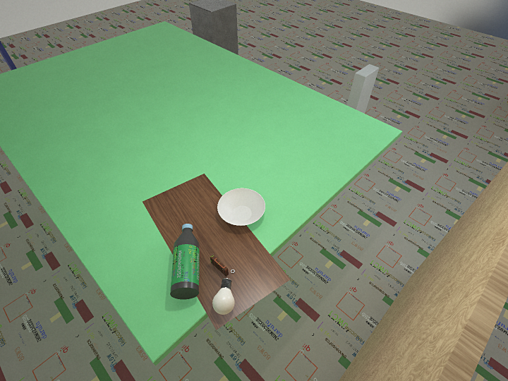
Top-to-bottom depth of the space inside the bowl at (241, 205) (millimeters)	37 mm
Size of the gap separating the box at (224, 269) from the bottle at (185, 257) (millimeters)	28 mm
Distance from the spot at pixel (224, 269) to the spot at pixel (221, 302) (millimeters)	93 mm
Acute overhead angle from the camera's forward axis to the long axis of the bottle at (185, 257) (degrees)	6 deg
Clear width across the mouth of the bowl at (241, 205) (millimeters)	142 mm
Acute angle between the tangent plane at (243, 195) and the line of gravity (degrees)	48 deg
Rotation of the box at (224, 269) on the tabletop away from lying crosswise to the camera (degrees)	43 deg
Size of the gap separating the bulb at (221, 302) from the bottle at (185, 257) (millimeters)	40 mm
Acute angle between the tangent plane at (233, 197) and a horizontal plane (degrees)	42 deg
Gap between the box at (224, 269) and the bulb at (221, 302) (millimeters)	22 mm
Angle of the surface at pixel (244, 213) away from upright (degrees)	90 deg
